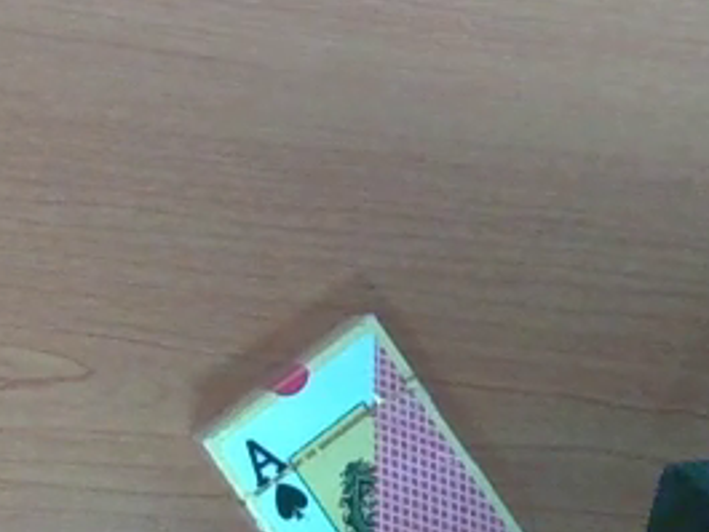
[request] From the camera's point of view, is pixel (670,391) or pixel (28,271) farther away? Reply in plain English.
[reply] Of pixel (28,271) and pixel (670,391), the more remote from the camera is pixel (670,391).
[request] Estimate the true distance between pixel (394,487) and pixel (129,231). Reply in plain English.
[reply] As the crow flies, pixel (394,487) to pixel (129,231) is 0.111 m.
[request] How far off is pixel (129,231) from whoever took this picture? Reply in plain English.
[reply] The z-distance from the camera to pixel (129,231) is 0.324 m.
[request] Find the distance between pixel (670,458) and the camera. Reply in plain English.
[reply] In camera coordinates, pixel (670,458) has a depth of 0.377 m.
